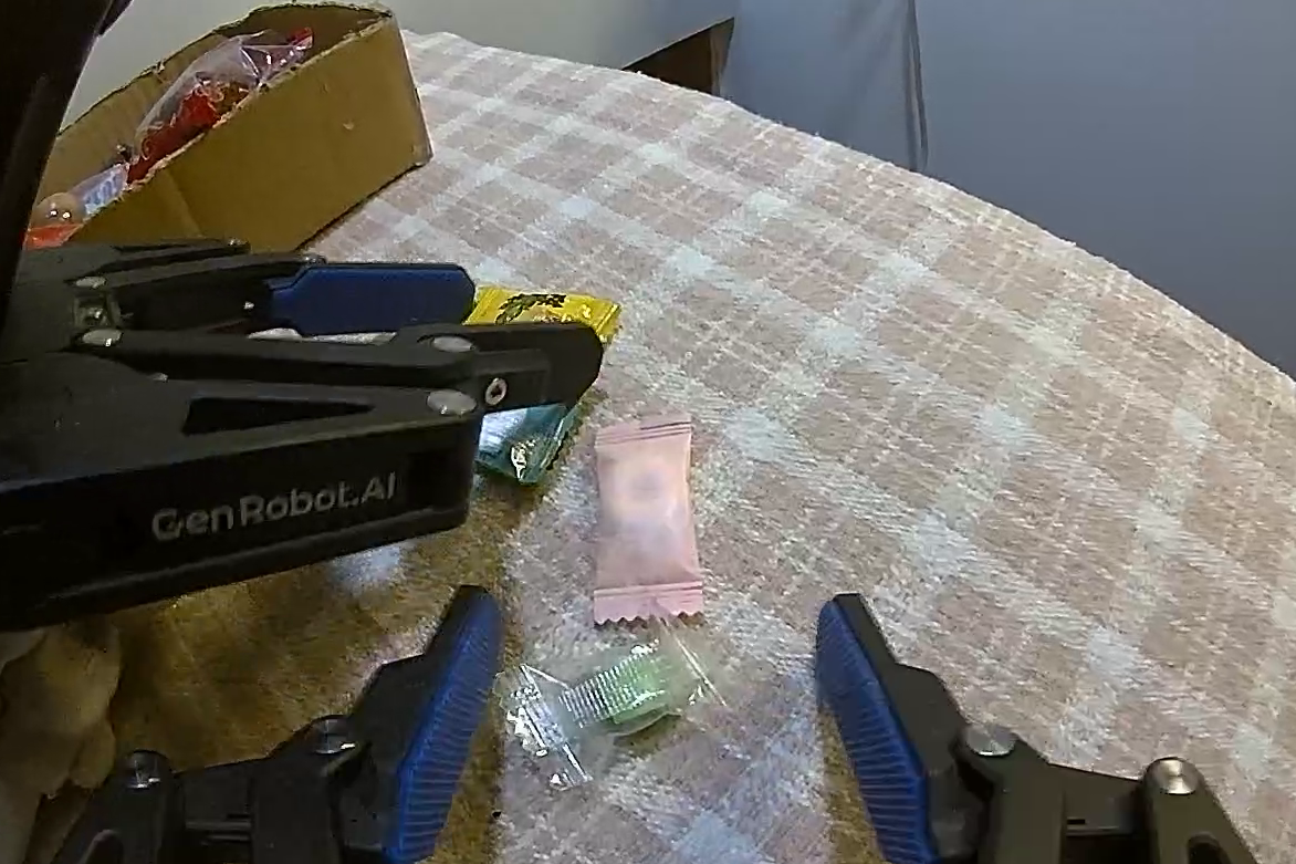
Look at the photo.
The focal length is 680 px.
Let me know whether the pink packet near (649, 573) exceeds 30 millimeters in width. no
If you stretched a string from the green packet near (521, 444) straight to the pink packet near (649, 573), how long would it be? 42 millimeters
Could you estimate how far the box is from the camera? 204 millimeters
